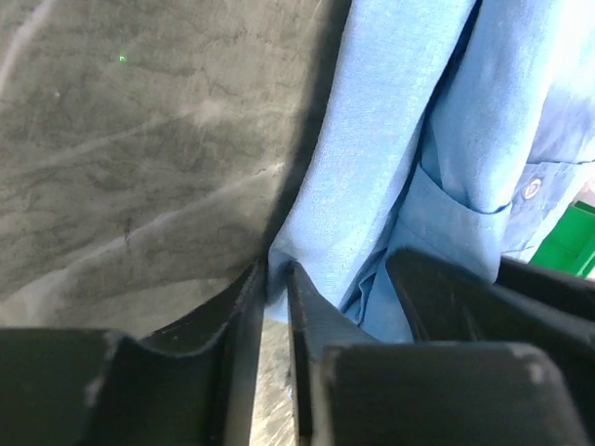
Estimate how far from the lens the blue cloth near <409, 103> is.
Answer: The camera is separated from the blue cloth near <409, 103> by 13 cm.
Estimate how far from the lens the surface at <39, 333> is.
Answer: The camera is separated from the surface at <39, 333> by 3 cm.
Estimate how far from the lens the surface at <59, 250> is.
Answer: The camera is separated from the surface at <59, 250> by 10 cm.
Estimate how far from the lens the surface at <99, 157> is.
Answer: The camera is separated from the surface at <99, 157> by 9 cm.
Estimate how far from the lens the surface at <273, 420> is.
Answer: The camera is separated from the surface at <273, 420> by 25 cm.
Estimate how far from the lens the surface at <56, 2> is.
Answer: The camera is separated from the surface at <56, 2> by 7 cm.
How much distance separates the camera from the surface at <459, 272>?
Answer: The distance from the camera to the surface at <459, 272> comes out to 14 cm.
